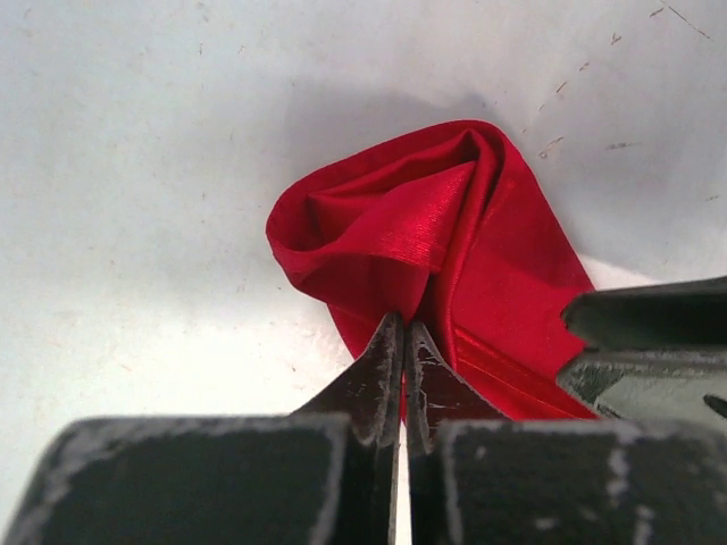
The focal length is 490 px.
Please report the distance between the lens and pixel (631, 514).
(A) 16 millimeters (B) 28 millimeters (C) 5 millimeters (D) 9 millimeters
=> (B) 28 millimeters
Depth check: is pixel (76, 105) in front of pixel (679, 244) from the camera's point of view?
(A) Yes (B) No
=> (A) Yes
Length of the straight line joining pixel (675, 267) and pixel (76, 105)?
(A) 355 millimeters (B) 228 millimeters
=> (B) 228 millimeters
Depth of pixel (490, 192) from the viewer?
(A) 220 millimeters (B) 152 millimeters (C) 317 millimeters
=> (B) 152 millimeters
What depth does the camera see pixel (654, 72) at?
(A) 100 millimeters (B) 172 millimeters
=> (B) 172 millimeters
